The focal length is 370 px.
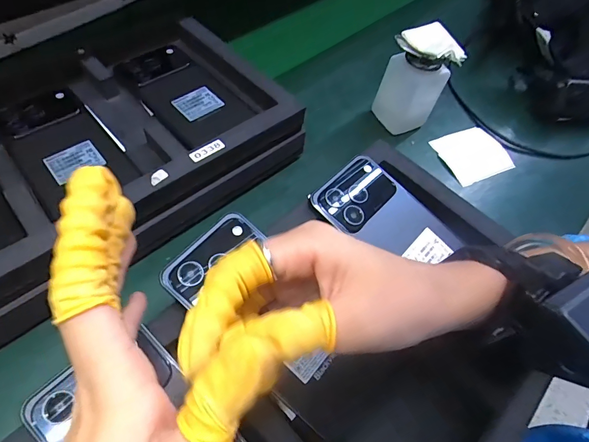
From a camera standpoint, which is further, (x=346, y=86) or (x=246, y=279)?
(x=346, y=86)

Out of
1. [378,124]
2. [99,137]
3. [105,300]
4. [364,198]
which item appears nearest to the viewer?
[105,300]

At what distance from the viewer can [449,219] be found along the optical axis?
1.050 feet

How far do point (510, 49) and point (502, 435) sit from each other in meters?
0.503

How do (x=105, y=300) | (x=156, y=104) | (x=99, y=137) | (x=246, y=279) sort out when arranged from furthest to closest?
(x=156, y=104)
(x=99, y=137)
(x=246, y=279)
(x=105, y=300)

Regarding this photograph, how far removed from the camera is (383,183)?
0.315 m

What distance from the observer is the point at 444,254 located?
30.6cm

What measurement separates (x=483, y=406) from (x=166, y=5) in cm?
65.3

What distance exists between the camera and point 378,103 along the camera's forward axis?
17.72 inches

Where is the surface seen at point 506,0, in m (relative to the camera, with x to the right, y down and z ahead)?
(0.295, -0.306, 0.515)

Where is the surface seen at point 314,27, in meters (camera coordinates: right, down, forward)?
(0.030, -0.288, 0.552)

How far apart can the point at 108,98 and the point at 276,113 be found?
173mm

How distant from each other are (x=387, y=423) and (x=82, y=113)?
37.3 cm

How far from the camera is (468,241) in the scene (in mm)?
314

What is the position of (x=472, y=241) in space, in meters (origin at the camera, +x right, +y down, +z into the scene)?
(0.150, 0.017, 0.314)

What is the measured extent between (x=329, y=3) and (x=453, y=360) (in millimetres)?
566

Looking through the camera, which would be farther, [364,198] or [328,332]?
[364,198]

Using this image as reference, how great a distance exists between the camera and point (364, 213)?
11.86 inches

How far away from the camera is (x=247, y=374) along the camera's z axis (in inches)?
4.49

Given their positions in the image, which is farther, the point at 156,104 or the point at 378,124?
the point at 378,124

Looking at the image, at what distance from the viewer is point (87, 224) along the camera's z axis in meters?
0.129

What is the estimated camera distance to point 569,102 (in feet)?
1.588

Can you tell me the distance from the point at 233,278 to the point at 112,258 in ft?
0.187
